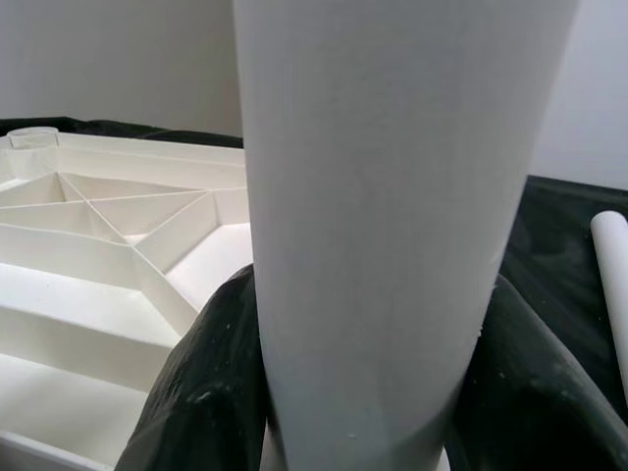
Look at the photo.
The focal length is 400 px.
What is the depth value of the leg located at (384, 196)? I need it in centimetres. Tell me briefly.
The leg located at (384, 196) sits about 4.9 cm away.
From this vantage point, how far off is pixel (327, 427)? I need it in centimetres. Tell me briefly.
About 6.1 cm from the camera.
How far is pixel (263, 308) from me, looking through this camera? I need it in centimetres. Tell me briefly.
I'd estimate 6.2 cm.
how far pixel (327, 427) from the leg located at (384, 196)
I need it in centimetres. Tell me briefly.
They're about 3.7 cm apart.
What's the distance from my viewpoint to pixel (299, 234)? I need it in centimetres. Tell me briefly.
About 5.3 cm from the camera.
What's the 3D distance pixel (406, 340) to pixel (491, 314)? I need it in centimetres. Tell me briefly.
1.8 cm
